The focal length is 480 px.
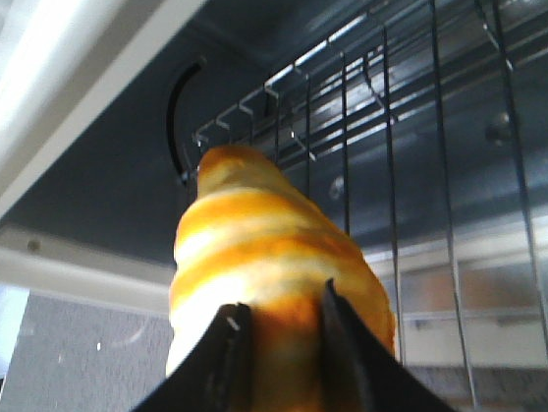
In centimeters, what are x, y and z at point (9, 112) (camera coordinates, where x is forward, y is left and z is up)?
(12.5, 6.8, 2.4)

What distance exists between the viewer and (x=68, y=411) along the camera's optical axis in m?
0.568

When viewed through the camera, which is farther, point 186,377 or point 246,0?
point 246,0

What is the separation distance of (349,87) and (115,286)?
0.185 metres

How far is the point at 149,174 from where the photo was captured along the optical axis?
0.297m

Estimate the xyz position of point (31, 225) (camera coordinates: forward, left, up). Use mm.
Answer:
(248, 123, -10)

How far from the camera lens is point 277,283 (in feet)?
0.354

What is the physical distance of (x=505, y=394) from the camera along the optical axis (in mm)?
202

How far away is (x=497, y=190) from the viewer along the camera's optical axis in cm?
22.1

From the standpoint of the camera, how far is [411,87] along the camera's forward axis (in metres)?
0.269

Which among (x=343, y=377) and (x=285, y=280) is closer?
(x=343, y=377)

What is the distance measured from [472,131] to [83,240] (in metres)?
0.210

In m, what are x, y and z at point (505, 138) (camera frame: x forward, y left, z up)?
(0.226, -0.107, 0.031)

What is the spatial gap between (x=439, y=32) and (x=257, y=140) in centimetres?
13.3

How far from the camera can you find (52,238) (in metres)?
0.256

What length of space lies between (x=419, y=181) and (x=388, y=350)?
0.611 ft

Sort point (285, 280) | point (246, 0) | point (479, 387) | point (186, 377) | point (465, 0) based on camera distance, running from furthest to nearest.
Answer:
point (246, 0), point (465, 0), point (479, 387), point (285, 280), point (186, 377)

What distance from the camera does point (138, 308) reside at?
29.4 centimetres

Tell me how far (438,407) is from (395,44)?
0.813 ft

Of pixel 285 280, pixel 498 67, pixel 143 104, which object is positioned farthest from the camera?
pixel 143 104

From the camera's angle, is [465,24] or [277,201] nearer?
[277,201]

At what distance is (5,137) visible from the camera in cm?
13.6
